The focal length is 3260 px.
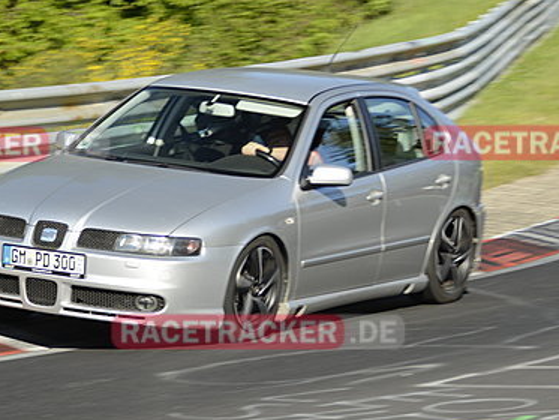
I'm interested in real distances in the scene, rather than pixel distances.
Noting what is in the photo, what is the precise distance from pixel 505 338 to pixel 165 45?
2744 centimetres

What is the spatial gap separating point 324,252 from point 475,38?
23.1 m

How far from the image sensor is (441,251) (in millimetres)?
22854

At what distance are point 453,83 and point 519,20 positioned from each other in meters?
9.62

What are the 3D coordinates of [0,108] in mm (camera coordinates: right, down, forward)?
(-2339, -849, 27371)

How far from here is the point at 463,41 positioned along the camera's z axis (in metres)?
42.1

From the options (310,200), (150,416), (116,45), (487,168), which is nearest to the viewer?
(150,416)

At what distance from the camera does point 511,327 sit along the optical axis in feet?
69.8

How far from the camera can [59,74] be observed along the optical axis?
35850mm

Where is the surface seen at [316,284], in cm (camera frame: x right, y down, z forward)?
(23, 46, 2035)

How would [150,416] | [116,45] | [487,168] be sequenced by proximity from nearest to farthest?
[150,416], [487,168], [116,45]

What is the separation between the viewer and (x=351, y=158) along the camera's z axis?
843 inches

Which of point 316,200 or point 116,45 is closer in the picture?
point 316,200

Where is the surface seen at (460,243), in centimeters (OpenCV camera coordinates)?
(129, 24, 2320)

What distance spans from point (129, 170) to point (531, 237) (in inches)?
336

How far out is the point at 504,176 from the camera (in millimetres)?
34356

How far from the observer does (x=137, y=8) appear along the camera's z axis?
60579mm

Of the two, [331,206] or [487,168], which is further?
[487,168]

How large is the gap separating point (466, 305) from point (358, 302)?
76 cm

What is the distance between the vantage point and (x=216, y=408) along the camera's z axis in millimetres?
16571

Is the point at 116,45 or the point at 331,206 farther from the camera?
the point at 116,45

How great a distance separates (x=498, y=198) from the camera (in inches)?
1257

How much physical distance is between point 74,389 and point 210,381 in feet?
2.62
